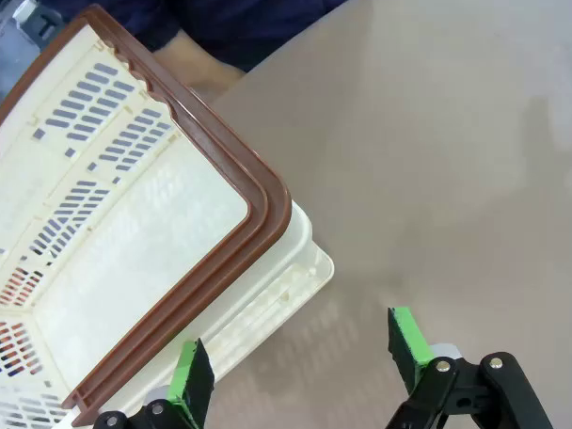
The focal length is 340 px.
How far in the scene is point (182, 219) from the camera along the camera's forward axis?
33.9 cm

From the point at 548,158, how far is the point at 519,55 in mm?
172

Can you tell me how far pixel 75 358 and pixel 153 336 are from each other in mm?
242

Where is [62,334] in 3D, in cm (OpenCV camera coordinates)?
(-26.8, 14.2, 33.0)

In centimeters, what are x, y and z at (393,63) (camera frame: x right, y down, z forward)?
(13.7, -19.2, 39.0)

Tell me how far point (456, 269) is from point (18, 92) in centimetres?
45.5

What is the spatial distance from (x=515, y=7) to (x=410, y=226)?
40.8cm

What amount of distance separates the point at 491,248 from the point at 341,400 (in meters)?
0.212

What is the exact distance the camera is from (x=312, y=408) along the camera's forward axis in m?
0.276

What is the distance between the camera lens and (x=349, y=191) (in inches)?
13.40

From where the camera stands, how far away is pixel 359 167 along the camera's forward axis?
347 millimetres

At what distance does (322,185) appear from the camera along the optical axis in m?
0.344

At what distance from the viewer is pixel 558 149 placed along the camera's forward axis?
334 millimetres

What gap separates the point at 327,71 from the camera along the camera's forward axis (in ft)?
1.288

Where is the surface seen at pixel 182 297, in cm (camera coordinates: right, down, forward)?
(-5.5, 4.4, 17.2)

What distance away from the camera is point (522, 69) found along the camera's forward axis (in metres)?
0.376

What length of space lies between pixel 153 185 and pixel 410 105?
30.7 centimetres

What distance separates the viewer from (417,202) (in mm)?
330
